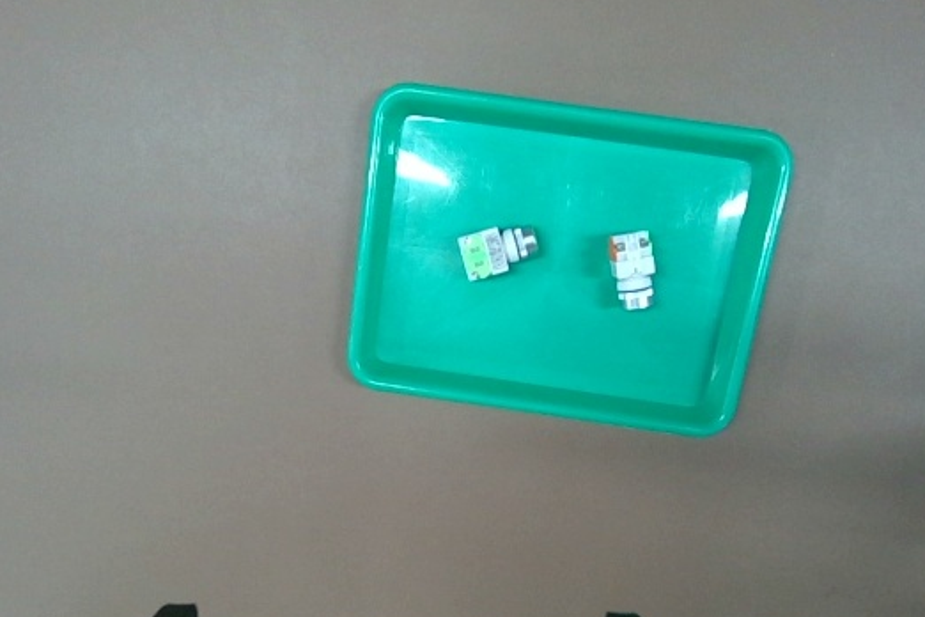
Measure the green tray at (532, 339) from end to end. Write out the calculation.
True size ≈ 33.6 cm
Edges: (360, 234), (762, 287)
Apparent size = √((762 - 360)² + (287 - 234)²) = 405 px
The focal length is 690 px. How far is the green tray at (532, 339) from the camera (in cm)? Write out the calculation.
Distance = focal length × true size / apparent size = 690 × 33.6 / 405 = 57.2 cm
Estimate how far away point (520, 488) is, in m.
0.641
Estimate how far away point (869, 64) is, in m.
0.539
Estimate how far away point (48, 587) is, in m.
0.697
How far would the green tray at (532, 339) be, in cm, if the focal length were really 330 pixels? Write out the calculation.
Distance = focal length × true size / apparent size = 330 × 33.6 / 405 = 27.4 cm
